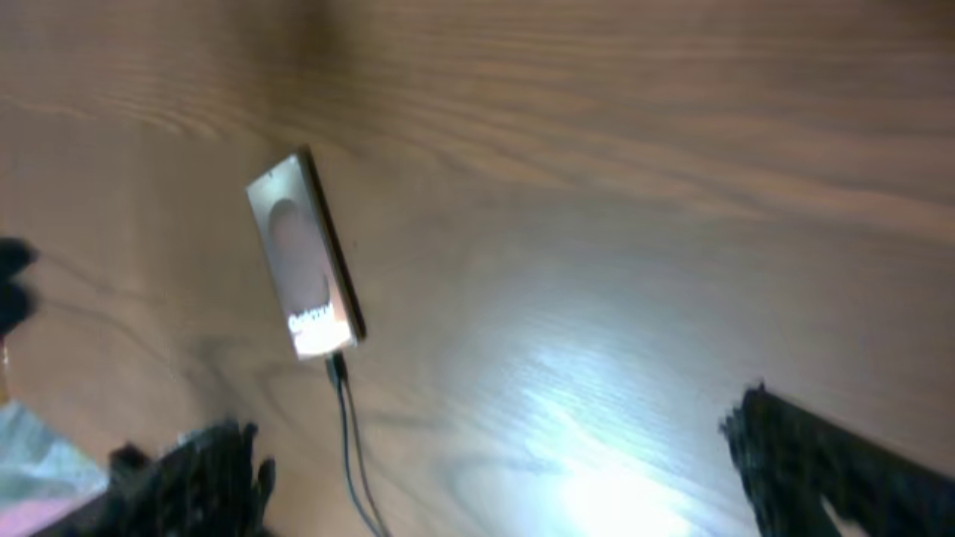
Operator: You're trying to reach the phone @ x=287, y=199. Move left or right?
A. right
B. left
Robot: B
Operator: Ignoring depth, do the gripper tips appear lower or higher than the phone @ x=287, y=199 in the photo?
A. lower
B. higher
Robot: A
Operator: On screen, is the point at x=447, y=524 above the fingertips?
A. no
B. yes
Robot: A
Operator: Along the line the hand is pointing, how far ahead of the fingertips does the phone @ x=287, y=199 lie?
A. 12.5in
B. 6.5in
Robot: A
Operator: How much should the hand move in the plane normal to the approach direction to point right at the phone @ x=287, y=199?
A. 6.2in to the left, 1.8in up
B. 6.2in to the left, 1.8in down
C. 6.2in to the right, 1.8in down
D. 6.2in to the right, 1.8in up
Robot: B
